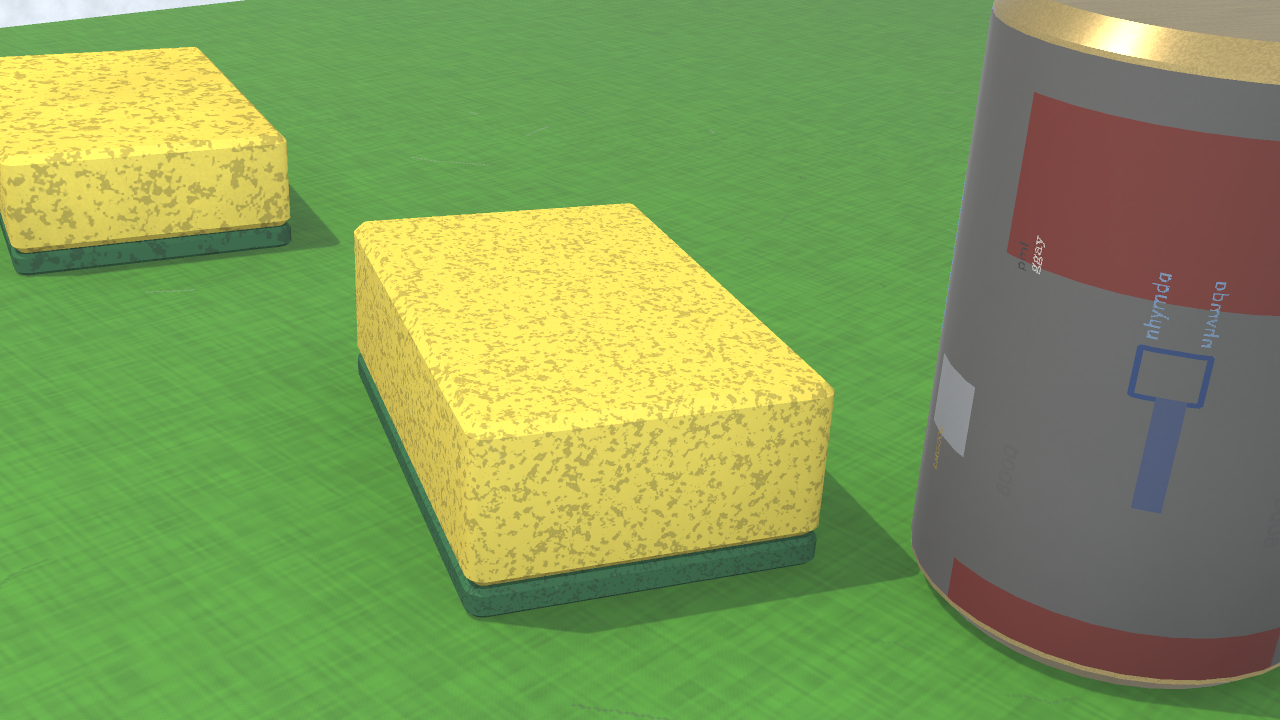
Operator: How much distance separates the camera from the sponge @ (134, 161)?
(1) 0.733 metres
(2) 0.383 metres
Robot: 2
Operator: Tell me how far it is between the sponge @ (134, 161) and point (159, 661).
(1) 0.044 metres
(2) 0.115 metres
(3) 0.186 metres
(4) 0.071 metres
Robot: 3
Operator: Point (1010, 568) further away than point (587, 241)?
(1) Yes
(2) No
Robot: 2
